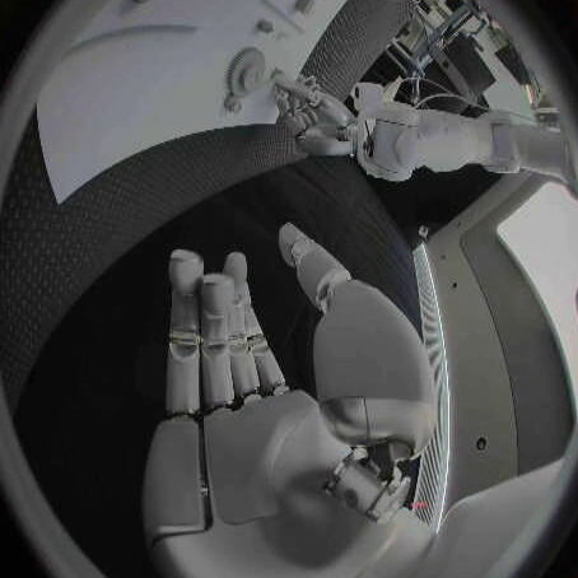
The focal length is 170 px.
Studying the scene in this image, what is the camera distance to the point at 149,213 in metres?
0.20

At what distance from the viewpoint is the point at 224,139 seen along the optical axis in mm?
240

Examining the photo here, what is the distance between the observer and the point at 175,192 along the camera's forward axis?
0.23 meters

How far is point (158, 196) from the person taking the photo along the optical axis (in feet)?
0.66

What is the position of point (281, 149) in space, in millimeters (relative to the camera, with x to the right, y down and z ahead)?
(-21, -326, 440)

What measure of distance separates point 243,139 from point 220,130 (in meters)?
0.07

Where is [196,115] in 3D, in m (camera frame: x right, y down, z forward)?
(-0.119, -0.179, 0.158)

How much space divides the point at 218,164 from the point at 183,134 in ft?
0.38

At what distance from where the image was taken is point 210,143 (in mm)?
221

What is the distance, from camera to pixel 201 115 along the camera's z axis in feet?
0.54

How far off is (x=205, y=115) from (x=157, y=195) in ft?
0.38

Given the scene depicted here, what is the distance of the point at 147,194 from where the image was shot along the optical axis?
17.8 cm

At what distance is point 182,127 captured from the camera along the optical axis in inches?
6.11

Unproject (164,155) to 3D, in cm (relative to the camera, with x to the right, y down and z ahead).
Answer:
(-16.3, -14.0, 16.5)

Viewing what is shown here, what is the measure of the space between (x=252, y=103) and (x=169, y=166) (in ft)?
0.51

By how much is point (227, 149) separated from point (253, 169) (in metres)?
0.15

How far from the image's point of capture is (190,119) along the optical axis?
0.15 m

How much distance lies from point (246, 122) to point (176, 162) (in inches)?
5.35
